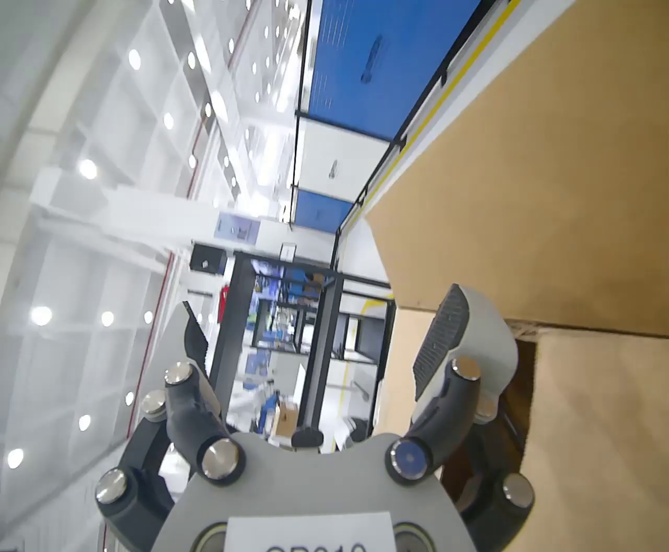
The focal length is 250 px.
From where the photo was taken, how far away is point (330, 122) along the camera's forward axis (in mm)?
2541

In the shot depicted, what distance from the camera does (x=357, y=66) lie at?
189.4cm

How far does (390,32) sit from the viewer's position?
5.247 ft

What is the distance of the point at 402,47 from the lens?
1.685 meters

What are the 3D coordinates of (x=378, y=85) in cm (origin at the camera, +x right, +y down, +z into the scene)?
(44.0, -168.0, 203.4)

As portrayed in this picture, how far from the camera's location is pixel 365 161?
3025mm

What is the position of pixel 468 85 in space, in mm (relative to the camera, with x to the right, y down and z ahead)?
(940, -1315, 1554)

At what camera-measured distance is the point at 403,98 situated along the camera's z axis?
2116 millimetres

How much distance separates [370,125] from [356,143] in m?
0.285

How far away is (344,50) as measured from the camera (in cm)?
178.6

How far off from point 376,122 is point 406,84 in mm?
500

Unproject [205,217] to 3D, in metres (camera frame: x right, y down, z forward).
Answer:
(-1.814, -0.953, 3.712)

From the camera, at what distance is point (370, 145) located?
275.3 cm

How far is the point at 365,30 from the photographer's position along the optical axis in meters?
1.613

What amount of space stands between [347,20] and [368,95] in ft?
2.117
